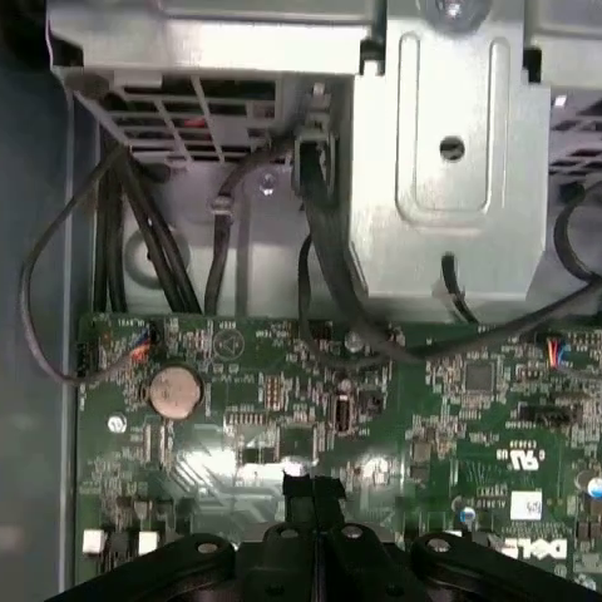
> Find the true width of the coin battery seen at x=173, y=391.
2.0 centimeters
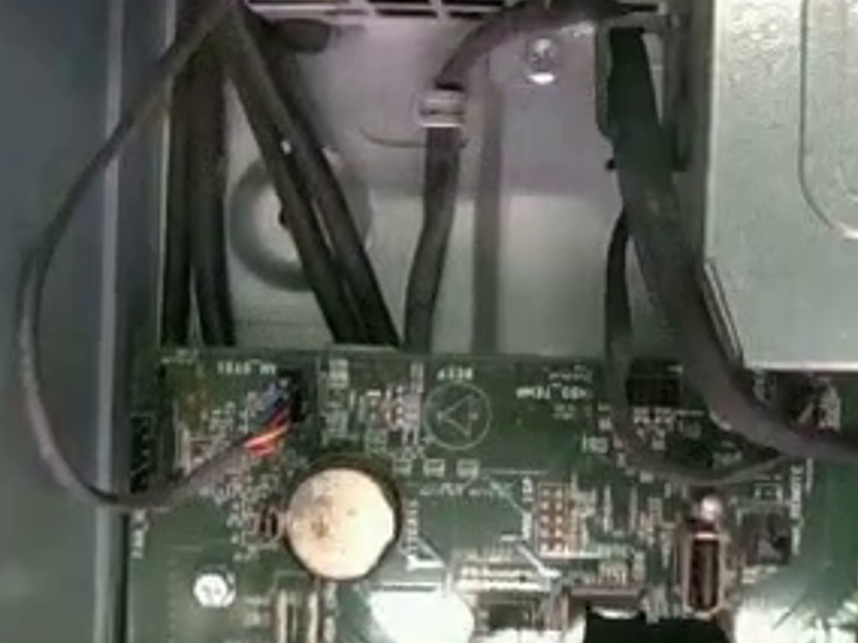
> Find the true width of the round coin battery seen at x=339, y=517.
2.1 centimeters
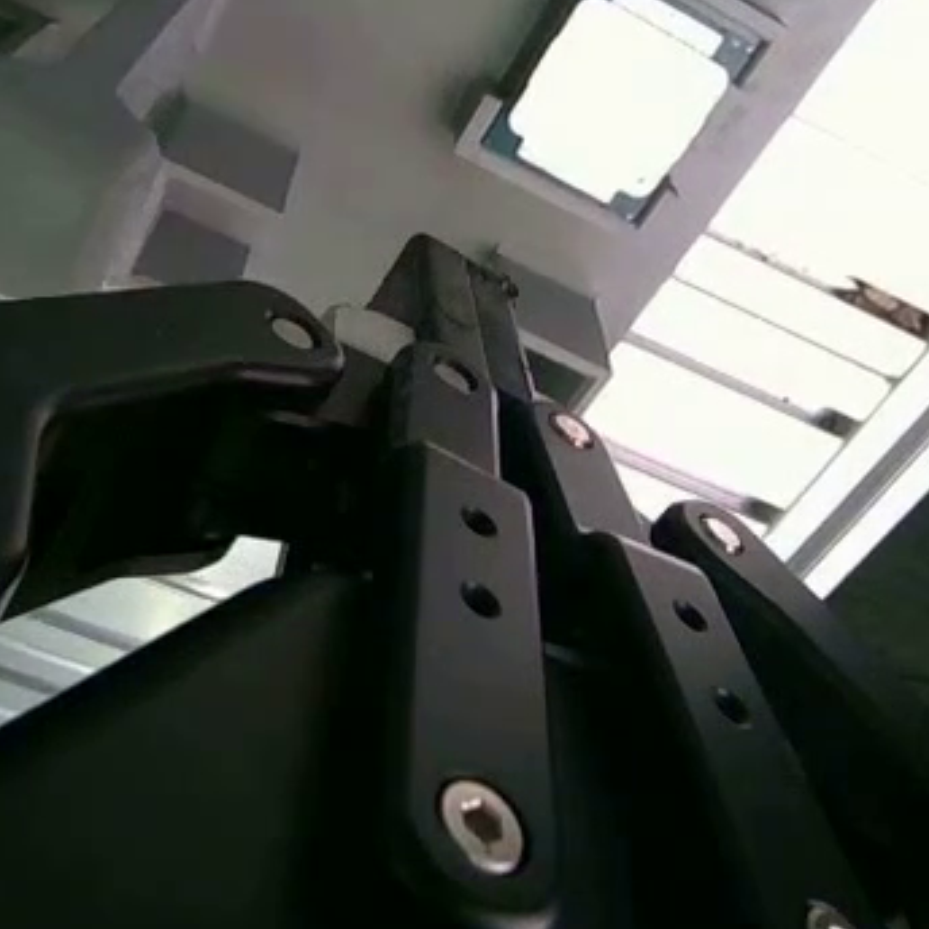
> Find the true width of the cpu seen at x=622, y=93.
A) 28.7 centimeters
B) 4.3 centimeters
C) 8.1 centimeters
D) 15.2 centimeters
B)
